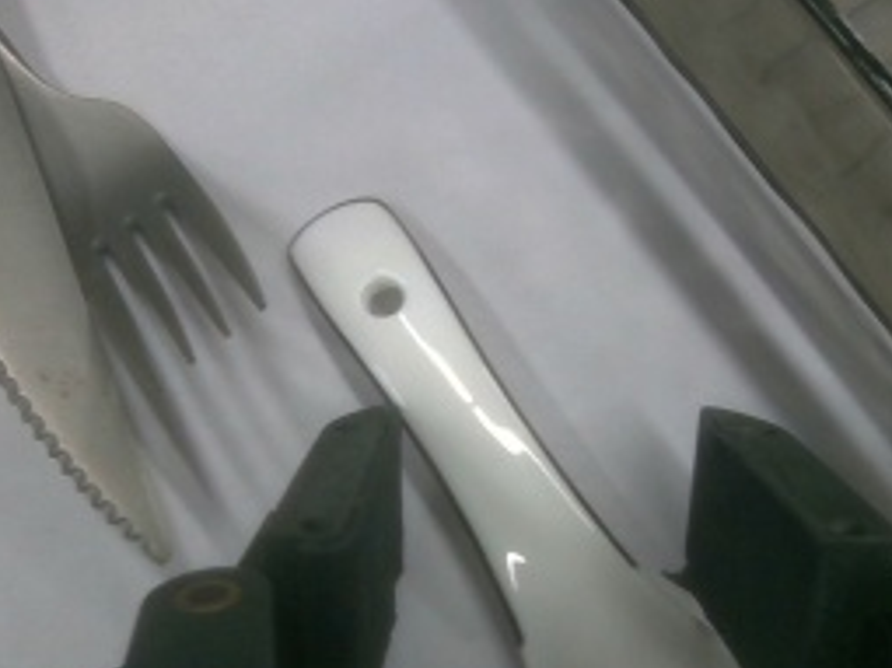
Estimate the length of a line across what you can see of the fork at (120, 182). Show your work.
True span ≈ 1.9 cm
Endpoints: (59, 218), (171, 154)
Apparent span = √((171 - 59)² + (218 - 154)²) = 129 px
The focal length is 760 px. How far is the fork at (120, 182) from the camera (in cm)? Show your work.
Depth = focal length · true span / apparent span = 760 · 1.9 / 129 = 11.2 cm
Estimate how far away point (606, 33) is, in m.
0.126
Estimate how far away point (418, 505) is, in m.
0.115
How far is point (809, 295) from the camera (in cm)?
12.1
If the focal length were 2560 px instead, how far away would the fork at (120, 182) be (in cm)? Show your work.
Depth = focal length · true span / apparent span = 2560 · 1.9 / 129 = 37.7 cm
